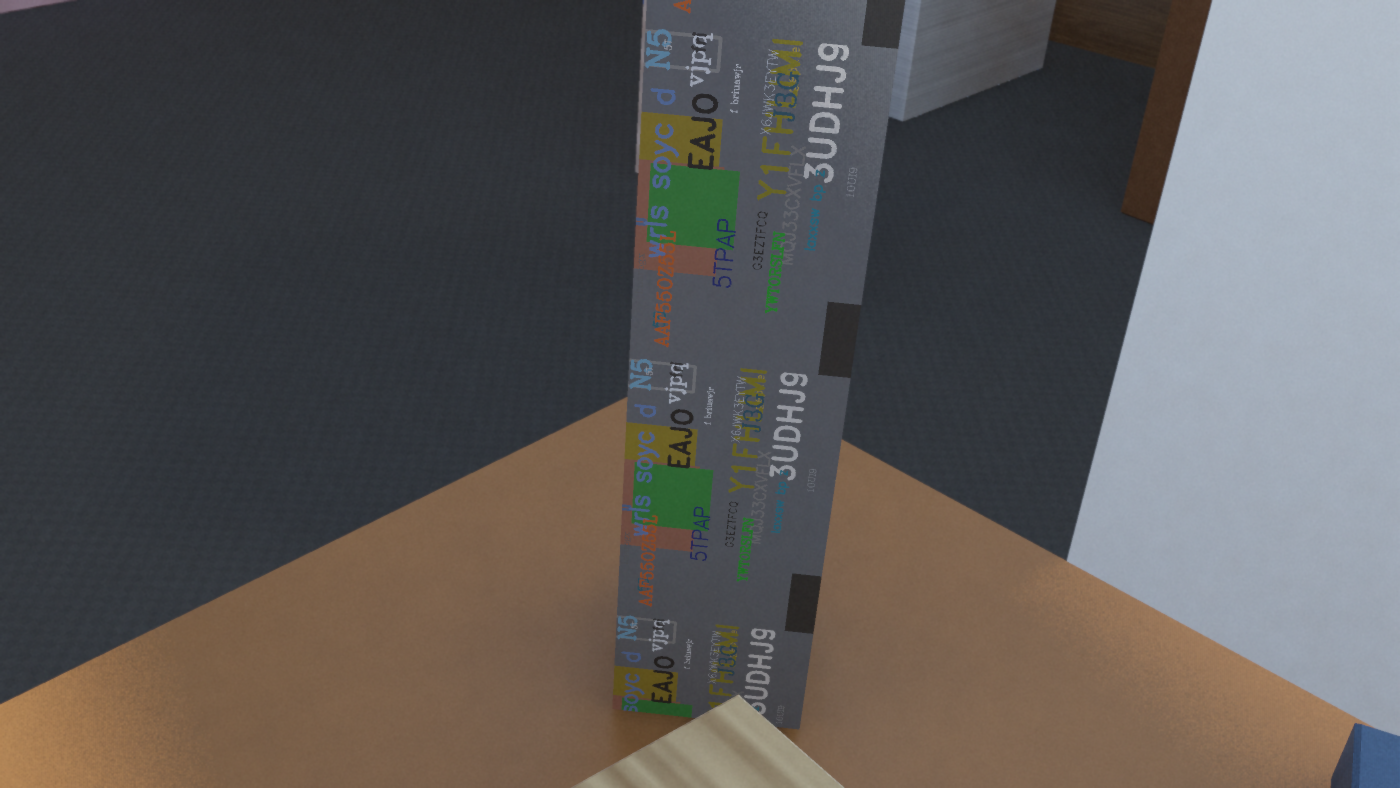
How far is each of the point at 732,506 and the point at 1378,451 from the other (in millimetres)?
480

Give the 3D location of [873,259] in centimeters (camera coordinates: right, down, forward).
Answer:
(25.7, -20.0, 213.1)

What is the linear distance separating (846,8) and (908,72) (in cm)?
242.0

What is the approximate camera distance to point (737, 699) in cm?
23.6

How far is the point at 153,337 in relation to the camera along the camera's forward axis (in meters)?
1.806

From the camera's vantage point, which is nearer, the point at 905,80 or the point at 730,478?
the point at 730,478

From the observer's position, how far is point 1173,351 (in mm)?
702

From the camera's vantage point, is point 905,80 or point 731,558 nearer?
point 731,558

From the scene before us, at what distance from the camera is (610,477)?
377mm

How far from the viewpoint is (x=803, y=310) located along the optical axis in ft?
0.822

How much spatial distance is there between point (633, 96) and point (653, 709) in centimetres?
241.0

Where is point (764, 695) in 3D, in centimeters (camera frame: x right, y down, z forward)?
(1.3, 6.3, 29.9)

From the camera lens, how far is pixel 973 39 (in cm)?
267.2

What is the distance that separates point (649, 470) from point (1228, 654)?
0.504 feet

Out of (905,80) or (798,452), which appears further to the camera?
(905,80)

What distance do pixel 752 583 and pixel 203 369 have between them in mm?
1593

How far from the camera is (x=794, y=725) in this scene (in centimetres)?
30.3

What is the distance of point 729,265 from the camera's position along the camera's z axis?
0.247 m

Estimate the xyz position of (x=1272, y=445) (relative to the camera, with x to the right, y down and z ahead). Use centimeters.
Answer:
(27.2, 2.5, 68.4)

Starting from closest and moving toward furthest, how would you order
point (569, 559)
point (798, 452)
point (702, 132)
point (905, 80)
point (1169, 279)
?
point (702, 132), point (798, 452), point (569, 559), point (1169, 279), point (905, 80)

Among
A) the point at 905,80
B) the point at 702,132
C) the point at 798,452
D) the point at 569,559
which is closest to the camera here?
the point at 702,132

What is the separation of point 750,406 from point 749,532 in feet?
0.094

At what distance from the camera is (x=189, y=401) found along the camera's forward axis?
169.0 cm
